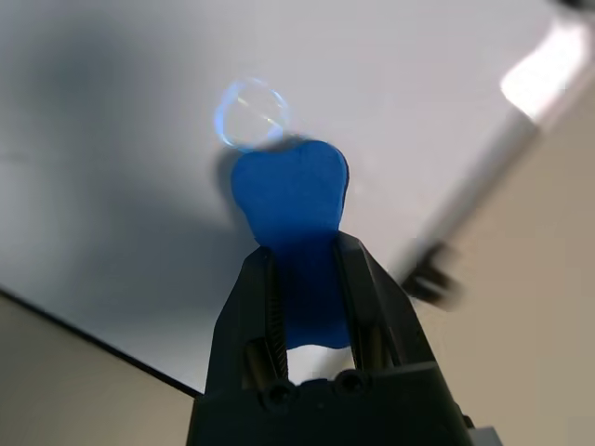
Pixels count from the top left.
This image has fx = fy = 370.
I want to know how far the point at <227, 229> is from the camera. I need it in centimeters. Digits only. 15.4
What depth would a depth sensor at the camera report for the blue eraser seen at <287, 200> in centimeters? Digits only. 12.6
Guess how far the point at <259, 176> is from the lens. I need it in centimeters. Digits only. 12.5
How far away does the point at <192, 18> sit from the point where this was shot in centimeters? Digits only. 12.9
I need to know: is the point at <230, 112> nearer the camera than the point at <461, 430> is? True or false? false
